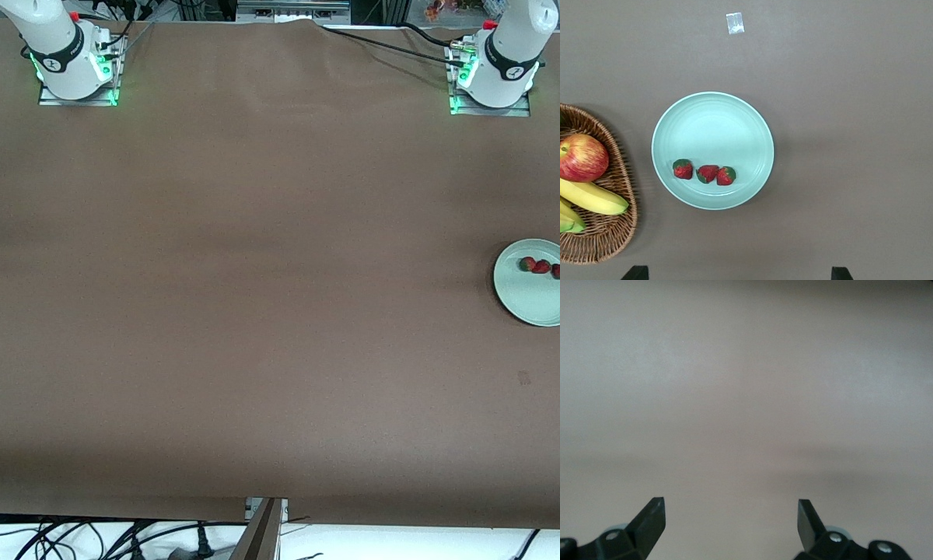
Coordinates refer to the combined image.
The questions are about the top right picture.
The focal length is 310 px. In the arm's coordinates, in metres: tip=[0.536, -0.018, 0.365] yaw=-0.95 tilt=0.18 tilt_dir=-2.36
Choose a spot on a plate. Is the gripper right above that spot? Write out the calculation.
Plate: at (714, 126)
Where the gripper would land: (747, 136)
Gap right in the picture ≈ -0.055 m
Gap up in the picture ≈ 0.018 m
Picture right, in the arm's axes = (cos(yaw), sin(yaw)) = (cos(-0.95), sin(-0.95)) = (0.582, -0.813)
Picture up, in the arm's axes = (-sin(yaw), cos(yaw)) = (0.813, 0.582)
Move = gap right × picture right + gap up × picture up = -0.055 × (0.582, -0.813) + 0.018 × (0.813, 0.582) = (-0.017, 0.055) m
Target = tip + move = (0.536, -0.018) + (-0.017, 0.055) = (0.519, 0.037) m
Distance to move = √((-0.017)² + 0.055²) = 0.058 m
Lined up (within 0.02 m)? 0.058 ≥ 0.02, so no
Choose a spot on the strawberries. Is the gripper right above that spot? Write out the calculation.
Strawberries: at (706, 174)
Where the gripper would land: (747, 136)
Gap right in the picture ≈ -0.069 m
Gap up in the picture ≈ -0.058 m
Picture right, in the arm's axes = (cos(yaw), sin(yaw)) = (cos(-0.95), sin(-0.95)) = (0.582, -0.813)
Picture up, in the arm's axes = (-sin(yaw), cos(yaw)) = (0.813, 0.582)
Move = gap right × picture right + gap up × picture up = -0.069 × (0.582, -0.813) + (-0.058) × (0.813, 0.582) = (-0.087, 0.022) m
Target = tip + move = (0.536, -0.018) + (-0.087, 0.022) = (0.449, 0.004) m
Distance to move = √((-0.087)² + 0.022²) = 0.090 m
Lined up (within 0.02 m)? 0.090 ≥ 0.02, so no
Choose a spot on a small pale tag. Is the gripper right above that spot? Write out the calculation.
Small pale tag: at (735, 24)
Where the gripper would land: (747, 136)
Gap right in the picture ≈ -0.014 m
Gap up in the picture ≈ 0.177 m
Picture right, in the arm's axes = (cos(yaw), sin(yaw)) = (cos(-0.95), sin(-0.95)) = (0.582, -0.813)
Picture up, in the arm's axes = (-sin(yaw), cos(yaw)) = (0.813, 0.582)
Move = gap right × picture right + gap up × picture up = -0.014 × (0.582, -0.813) + 0.177 × (0.813, 0.582) = (0.136, 0.114) m
Target = tip + move = (0.536, -0.018) + (0.136, 0.114) = (0.672, 0.096) m
Distance to move = √(0.136² + 0.114²) = 0.177 m
Lined up (within 0.02 m)? 0.177 ≥ 0.02, so no
